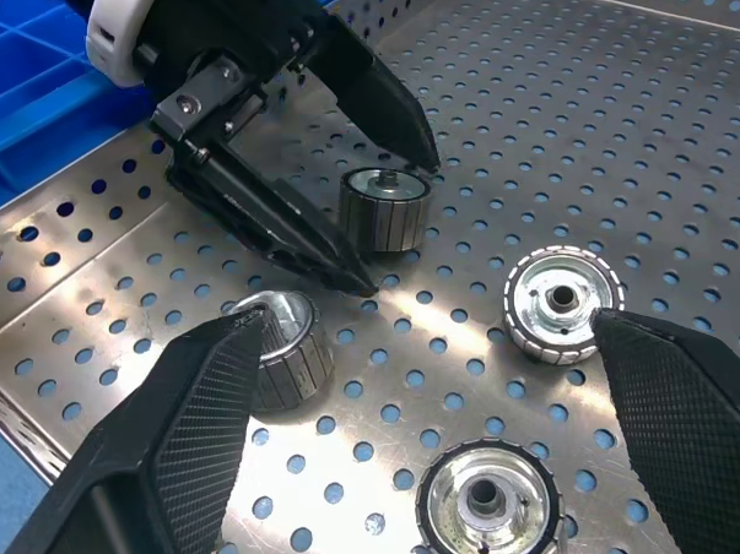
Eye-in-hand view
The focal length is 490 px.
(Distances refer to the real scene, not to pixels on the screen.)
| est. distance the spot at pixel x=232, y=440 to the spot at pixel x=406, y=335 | 12 cm. |
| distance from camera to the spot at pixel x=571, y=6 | 35 cm. |
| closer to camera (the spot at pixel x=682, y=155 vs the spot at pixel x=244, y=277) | The spot at pixel x=244, y=277. |
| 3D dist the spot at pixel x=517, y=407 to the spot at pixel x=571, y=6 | 31 cm. |
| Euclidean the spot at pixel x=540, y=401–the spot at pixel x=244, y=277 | 13 cm. |
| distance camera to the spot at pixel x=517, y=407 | 17 cm. |
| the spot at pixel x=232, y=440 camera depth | 8 cm. |
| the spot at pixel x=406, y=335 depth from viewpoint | 19 cm. |
